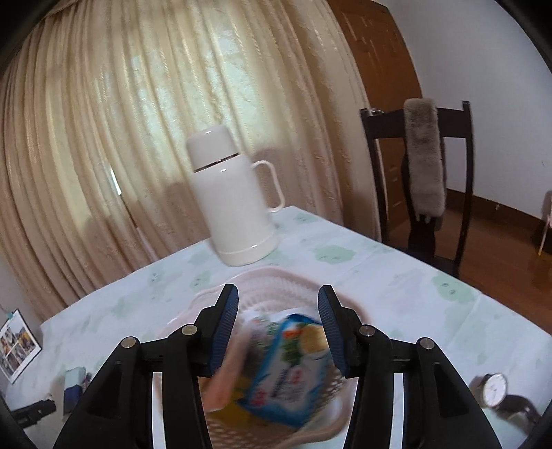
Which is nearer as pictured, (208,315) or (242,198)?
(208,315)

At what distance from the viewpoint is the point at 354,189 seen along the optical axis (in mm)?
1104

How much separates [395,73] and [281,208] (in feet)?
5.670

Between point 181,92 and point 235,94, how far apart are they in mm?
240

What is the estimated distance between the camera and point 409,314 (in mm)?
181

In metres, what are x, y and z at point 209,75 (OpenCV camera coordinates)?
(-0.281, -0.656, 0.671)

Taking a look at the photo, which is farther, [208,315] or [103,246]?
[103,246]

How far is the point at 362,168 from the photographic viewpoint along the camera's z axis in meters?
1.039

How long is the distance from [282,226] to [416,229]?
0.530 metres

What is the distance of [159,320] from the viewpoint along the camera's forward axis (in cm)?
29.5

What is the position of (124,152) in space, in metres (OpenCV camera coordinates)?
(-0.585, -0.311, 0.619)

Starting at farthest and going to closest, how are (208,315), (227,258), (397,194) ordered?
(397,194), (227,258), (208,315)

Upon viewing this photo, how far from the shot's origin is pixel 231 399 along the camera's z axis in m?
0.118

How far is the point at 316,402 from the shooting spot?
105 mm

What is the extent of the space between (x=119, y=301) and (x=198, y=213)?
0.588m

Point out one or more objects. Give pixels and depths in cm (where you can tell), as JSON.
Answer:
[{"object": "white thermos", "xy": [236, 200], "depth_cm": 34.2}, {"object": "pink packet", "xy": [223, 383], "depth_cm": 11.8}, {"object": "wristwatch", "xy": [497, 390]}, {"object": "blue-and-white snack packet", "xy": [290, 376], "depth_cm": 12.4}, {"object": "dark chair", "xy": [421, 235], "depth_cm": 64.2}]

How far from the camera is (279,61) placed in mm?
770

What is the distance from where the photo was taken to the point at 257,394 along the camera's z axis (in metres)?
0.116
